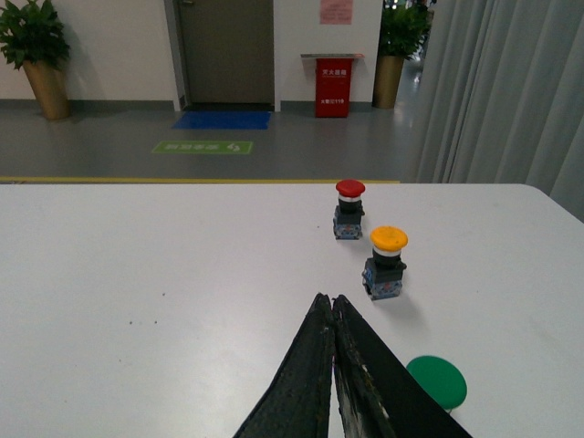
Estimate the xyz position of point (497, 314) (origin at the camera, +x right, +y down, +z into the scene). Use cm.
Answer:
(21.8, 9.7, 38.3)

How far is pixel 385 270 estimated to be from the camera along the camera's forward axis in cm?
37.3

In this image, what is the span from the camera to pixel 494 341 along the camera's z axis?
35.3 cm

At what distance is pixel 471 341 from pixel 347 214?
20.4cm

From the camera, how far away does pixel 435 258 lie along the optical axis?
461 millimetres

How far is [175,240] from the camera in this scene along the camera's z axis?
49.1cm

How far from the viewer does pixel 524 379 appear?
31.9 centimetres

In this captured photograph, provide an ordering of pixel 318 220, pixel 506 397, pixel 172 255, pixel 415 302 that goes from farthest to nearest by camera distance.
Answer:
pixel 318 220
pixel 172 255
pixel 415 302
pixel 506 397

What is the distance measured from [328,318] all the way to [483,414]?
11.13 inches

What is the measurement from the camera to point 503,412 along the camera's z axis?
11.49 inches

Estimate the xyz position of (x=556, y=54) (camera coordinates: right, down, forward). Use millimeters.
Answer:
(621, -399, 848)

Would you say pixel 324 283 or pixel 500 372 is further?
pixel 324 283

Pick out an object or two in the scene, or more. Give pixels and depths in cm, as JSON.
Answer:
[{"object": "yellow button", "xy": [387, 264], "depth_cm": 36.8}, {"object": "green disc", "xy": [438, 382], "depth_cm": 22.8}]

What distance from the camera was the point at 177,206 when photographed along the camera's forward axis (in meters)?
0.566

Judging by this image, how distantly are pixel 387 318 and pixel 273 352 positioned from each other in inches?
4.87

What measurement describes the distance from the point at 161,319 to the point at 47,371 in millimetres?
103

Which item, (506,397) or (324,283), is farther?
(324,283)

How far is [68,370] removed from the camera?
320 millimetres
